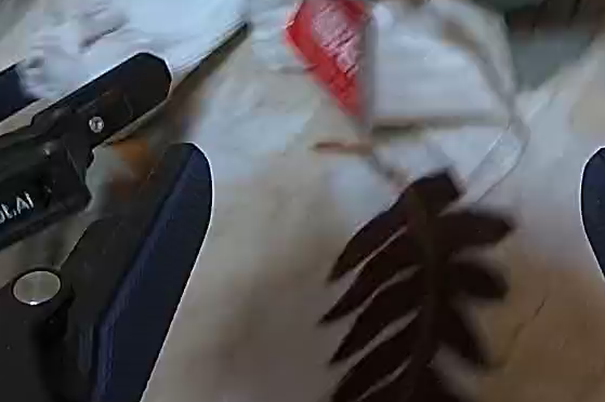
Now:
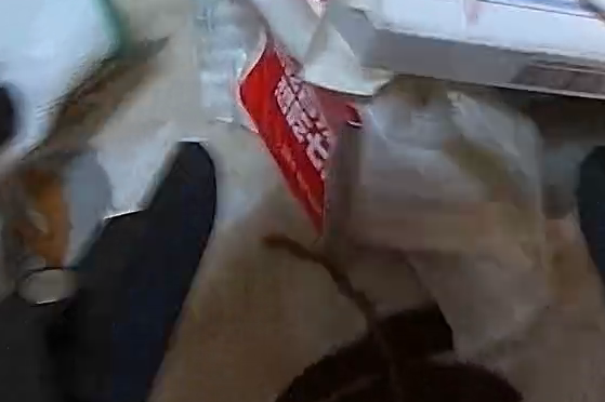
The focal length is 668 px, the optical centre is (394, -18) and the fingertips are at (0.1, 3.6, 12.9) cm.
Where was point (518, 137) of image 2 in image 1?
[488, 24]
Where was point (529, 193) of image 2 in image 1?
[499, 64]
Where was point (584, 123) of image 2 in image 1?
[549, 26]
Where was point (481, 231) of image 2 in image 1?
[468, 93]
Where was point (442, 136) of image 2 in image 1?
[432, 26]
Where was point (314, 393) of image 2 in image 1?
[362, 251]
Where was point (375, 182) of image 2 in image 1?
[388, 65]
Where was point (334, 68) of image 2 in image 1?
out of view
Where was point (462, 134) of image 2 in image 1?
[445, 22]
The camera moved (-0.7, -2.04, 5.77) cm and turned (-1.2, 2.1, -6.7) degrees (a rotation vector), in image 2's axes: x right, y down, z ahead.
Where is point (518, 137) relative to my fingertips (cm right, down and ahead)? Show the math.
Match in image 1: (488, 24)
Lens distortion: small
Corrected for the turn = (488, 24) rotated by (1.2, -2.1, 6.7) degrees = (458, 19)
Shift in y = 19 - 137 = -118 px
Pixels from centre = 19 - (-18) = 37 px
Depth = (focal length * move down - pixels from centre * move ahead) / shift = (668 * (-2.04) - 37 * 5.77) / (-118) = (-1362.72 - 213.49) / (-118) = -1576.21 / (-118) = 13.4 cm
Right of the camera = (x - centre x) * depth / focal length = (518 - 394) * 13.4 / 668 = 2.5 cm
Down from the camera = (y - centre y) * depth / focal length = (137 - (-18)) * 13.4 / 668 = 3.1 cm
From the fingertips = (right, down, depth) - fingertips = (2.5, 3.1, 13.4) - (0.1, 3.6, 12.9) = (2.4, -0.5, 0.5) cm
Would the fingertips close on that exact spot? maybe
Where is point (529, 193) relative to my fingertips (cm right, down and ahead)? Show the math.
Match in image 1: (499, 64)
Lens distortion: large, but it mostly cancels out here
Corrected for the turn = (499, 64) rotated by (1.2, -2.1, 6.7) degrees = (464, 60)
Shift in y = 60 - 193 = -133 px
Pixels from centre = 60 - (-18) = 78 px
Depth = (focal length * move down - pixels from centre * move ahead) / shift = (668 * (-2.04) - 78 * 5.77) / (-133) = (-1362.72 - 450.06) / (-133) = -1812.78 / (-133) = 13.6 cm
Right of the camera ~ 2.9 cm
Down from the camera ~ 4.5 cm
From the fingertips = (right, down, depth) - fingertips = (2.9, 4.5, 13.6) - (0.1, 3.6, 12.9) = (2.8, 0.9, 0.7) cm
Would the fingertips close on that exact spot? maybe
